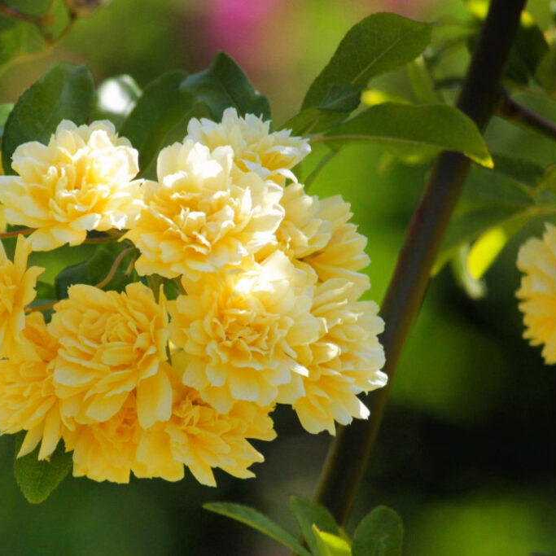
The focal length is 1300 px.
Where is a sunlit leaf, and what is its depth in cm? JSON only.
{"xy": [369, 53], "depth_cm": 25.6}
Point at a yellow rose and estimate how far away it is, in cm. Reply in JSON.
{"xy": [203, 214], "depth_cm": 20.8}
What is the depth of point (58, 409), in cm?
22.2
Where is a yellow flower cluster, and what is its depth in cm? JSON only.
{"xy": [175, 305], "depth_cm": 21.6}
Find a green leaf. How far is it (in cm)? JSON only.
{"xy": [414, 131], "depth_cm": 25.3}
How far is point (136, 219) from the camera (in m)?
0.21
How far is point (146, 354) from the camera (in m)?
0.21
